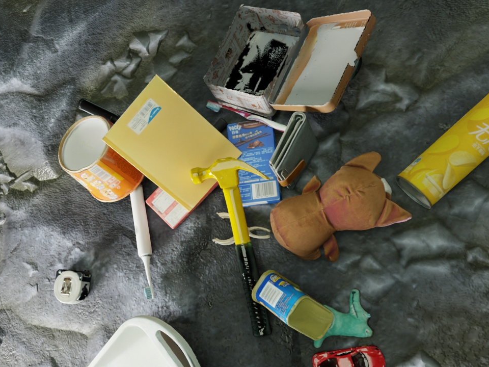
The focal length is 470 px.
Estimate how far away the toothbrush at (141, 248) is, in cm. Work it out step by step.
Opposite edges: (136, 187), (151, 299)
Actual size parallel to the image plane ≈ 21.3 cm
Size in pixels = √((151 − 136)² + (299 − 187)²) = 113 px
Distance from the camera = focal length × actual size / size in pixels = 470 × 21.3 / 113 = 88.6 cm
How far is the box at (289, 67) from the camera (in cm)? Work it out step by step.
Opposite edges: (212, 61), (360, 65)
Actual size parallel to the image plane ≈ 25.6 cm
Size in pixels = √((360 − 212)² + (65 − 61)²) = 148 px
Distance from the camera = focal length × actual size / size in pixels = 470 × 25.6 / 148 = 81.3 cm
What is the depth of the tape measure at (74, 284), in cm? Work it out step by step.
Opposite edges: (53, 286), (90, 286)
Actual size parallel to the image plane ≈ 7.2 cm
Size in pixels = 90 − 53 = 37 px
Distance from the camera = focal length × actual size / size in pixels = 470 × 7.2 / 37 = 91.5 cm
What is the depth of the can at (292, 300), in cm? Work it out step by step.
Opposite edges: (258, 280), (327, 331)
Actual size parallel to the image plane ≈ 13.1 cm
Size in pixels = √((327 − 258)² + (331 − 280)²) = 86 px
Distance from the camera = focal length × actual size / size in pixels = 470 × 13.1 / 86 = 71.6 cm
